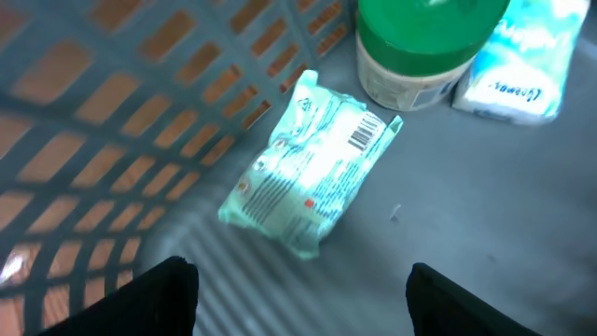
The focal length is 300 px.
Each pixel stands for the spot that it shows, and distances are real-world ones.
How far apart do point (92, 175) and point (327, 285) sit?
0.159m

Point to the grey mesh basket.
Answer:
(113, 104)

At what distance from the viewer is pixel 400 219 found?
20.8 cm

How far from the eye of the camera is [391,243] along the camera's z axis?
20.7 cm

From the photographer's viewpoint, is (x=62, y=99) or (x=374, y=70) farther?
(x=374, y=70)

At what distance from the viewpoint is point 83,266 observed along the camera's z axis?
0.607 ft

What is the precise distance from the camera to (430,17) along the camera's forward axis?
13.9cm

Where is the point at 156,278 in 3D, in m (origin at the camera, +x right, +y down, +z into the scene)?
(-0.037, 0.028, 0.078)

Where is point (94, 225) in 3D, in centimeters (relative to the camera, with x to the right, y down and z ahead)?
(-12.2, 3.4, 17.9)

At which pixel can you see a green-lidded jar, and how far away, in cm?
(424, 47), 13.9 cm

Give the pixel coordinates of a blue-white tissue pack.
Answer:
[518, 69]

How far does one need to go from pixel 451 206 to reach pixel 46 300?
0.821 ft

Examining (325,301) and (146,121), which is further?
(325,301)

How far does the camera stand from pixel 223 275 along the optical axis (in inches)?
9.00

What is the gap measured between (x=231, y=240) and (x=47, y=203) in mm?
117

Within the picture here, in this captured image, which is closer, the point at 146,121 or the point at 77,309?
the point at 146,121

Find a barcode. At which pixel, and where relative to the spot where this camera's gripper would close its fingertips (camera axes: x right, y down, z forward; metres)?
(363,136), offset (0.043, -0.055, 0.104)

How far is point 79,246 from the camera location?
0.179 meters

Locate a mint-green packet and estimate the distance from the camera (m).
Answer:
(312, 173), 0.198 m

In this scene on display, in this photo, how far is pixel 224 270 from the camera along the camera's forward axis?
22.9 cm

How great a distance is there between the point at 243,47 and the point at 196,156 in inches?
3.21

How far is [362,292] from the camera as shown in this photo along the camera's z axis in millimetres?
207
